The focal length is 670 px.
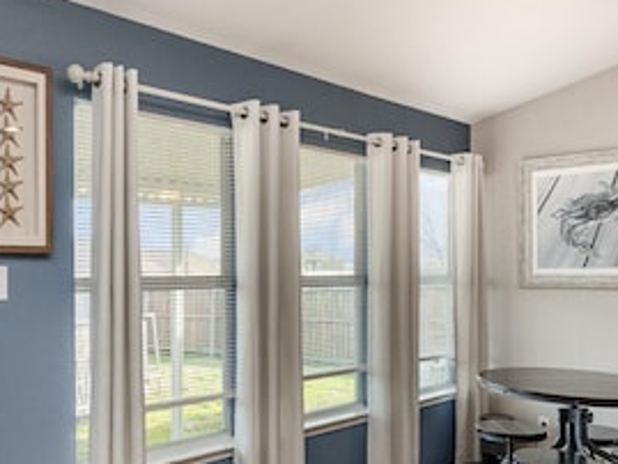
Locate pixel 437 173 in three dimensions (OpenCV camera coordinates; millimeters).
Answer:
(822, -368, 4486)

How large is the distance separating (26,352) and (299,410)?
1.40 m

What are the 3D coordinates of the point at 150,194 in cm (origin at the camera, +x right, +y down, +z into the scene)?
(-67, -15, 279)

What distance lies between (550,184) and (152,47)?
2.74 metres

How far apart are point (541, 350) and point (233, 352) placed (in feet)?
7.46

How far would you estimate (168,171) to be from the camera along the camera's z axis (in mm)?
2874

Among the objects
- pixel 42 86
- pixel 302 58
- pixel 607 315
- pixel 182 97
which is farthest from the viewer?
pixel 607 315

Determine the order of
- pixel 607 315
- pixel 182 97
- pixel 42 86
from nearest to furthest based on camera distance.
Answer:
1. pixel 42 86
2. pixel 182 97
3. pixel 607 315

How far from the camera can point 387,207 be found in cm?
383

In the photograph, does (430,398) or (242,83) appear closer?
(242,83)

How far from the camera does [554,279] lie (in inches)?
171

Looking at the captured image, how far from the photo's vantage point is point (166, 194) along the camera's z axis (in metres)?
2.86

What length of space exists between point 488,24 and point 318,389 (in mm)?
2057

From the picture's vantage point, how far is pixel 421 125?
14.3ft

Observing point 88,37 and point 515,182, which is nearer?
point 88,37

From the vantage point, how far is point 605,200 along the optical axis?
13.7 feet

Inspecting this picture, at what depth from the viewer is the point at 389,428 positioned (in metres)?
3.78

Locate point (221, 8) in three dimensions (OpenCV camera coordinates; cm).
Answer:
(-37, -91, 282)

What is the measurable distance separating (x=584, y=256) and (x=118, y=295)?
2.98 meters

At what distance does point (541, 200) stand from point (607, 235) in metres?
0.46

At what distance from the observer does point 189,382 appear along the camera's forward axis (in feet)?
9.63

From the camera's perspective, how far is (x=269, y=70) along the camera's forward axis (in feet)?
11.0

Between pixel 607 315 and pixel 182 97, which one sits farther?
pixel 607 315
